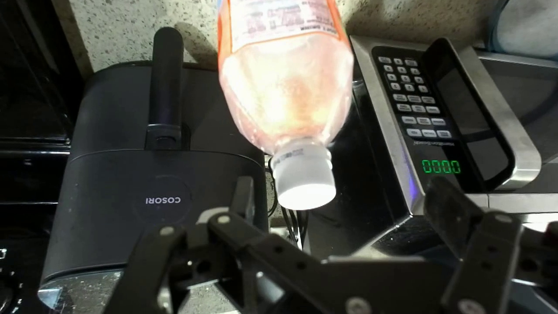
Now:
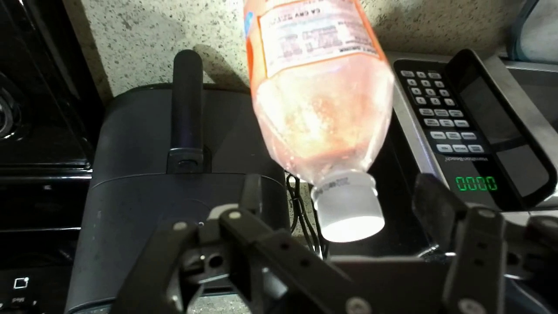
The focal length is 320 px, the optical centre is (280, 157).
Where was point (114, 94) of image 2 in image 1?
[94, 69]
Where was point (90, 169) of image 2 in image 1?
[69, 144]
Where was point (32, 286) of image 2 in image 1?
[9, 258]
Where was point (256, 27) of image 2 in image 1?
[226, 3]
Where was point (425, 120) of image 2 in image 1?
[398, 105]
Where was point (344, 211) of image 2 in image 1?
[298, 179]
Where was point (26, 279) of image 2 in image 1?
[3, 250]
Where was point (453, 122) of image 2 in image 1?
[425, 108]
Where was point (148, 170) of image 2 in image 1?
[127, 146]
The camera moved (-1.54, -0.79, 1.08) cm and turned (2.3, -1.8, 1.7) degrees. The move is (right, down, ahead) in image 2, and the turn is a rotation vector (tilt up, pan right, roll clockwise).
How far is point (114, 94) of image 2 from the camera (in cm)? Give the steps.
Match in image 1: (94, 69)
Lens distortion: small
Corrected for the turn = (94, 69) rotated by (-2.3, 1.8, -1.7) degrees = (107, 89)
Disparity in x = 107 − 114 = -7 px, too small to triangulate
Depth by eye ≈ 46.5 cm
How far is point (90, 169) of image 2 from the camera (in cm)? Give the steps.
Match in image 1: (69, 144)
Lens distortion: small
Corrected for the turn = (69, 144) rotated by (-2.3, 1.8, -1.7) degrees = (83, 163)
Disparity in x = 83 − 90 = -7 px, too small to triangulate
Depth by eye ≈ 50.7 cm
